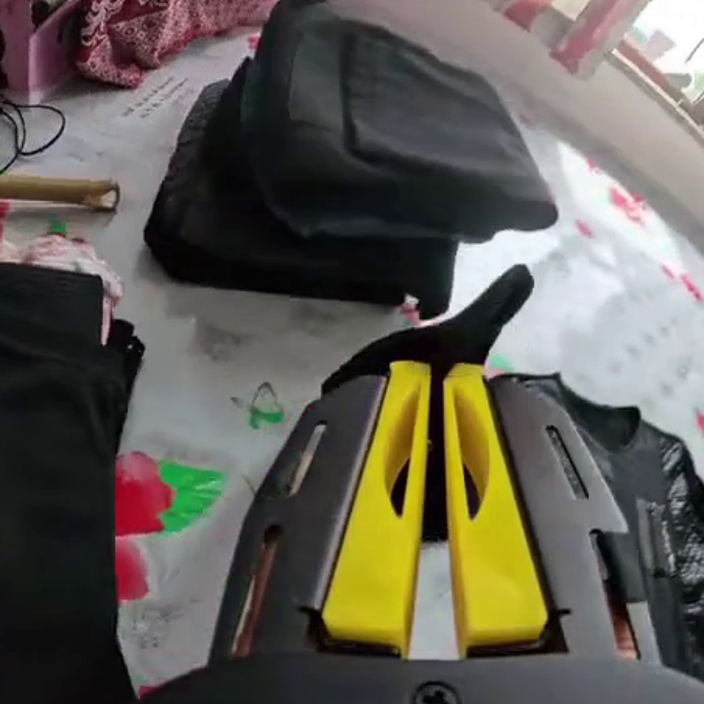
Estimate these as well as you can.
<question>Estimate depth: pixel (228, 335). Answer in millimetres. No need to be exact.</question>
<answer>Maybe 493mm.</answer>
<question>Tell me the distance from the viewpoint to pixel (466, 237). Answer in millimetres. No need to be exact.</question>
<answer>533mm, roughly.</answer>
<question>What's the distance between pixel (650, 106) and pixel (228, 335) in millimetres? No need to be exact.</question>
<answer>Roughly 1828mm.</answer>
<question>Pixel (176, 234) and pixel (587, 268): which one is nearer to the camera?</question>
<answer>Pixel (176, 234), I think.</answer>
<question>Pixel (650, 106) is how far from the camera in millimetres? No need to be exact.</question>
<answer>It's 1323mm away.</answer>
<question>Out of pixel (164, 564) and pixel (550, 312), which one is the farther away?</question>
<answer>Pixel (550, 312), by depth.</answer>
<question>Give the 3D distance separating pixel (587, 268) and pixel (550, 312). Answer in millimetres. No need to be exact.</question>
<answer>I'd say 278mm.</answer>
